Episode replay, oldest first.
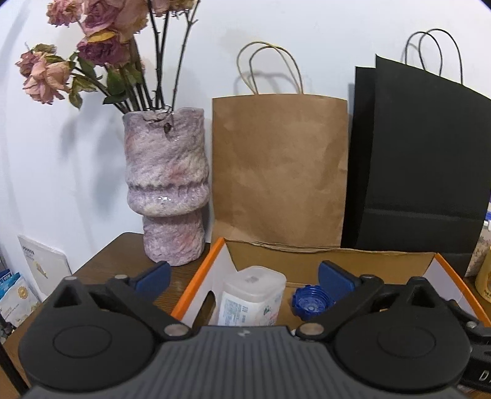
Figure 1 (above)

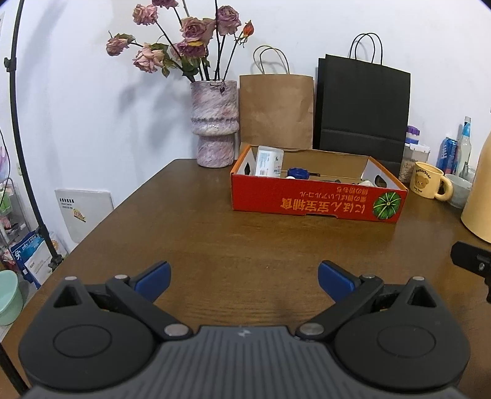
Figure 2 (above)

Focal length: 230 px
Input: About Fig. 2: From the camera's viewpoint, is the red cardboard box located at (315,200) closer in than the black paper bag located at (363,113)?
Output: Yes.
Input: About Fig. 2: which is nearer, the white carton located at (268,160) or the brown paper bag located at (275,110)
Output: white carton
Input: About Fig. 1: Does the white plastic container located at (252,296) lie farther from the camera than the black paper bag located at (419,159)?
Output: No.
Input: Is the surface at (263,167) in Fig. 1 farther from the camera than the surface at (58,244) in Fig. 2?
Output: No.
